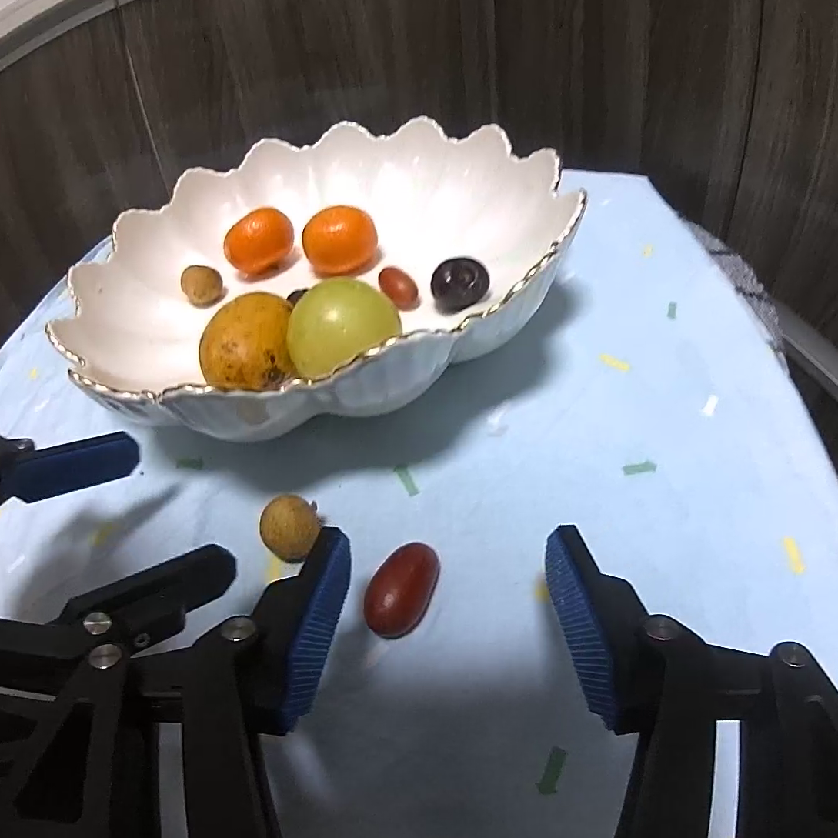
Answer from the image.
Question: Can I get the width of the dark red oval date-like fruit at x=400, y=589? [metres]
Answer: Roughly 0.020 m.

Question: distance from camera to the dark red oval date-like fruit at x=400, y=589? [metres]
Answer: The camera is 0.137 m from the dark red oval date-like fruit at x=400, y=589.

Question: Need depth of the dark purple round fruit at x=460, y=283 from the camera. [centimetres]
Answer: I'd estimate 22.1 cm.

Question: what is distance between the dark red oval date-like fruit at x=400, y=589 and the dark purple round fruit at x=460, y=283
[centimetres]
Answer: The distance is about 14.4 cm.

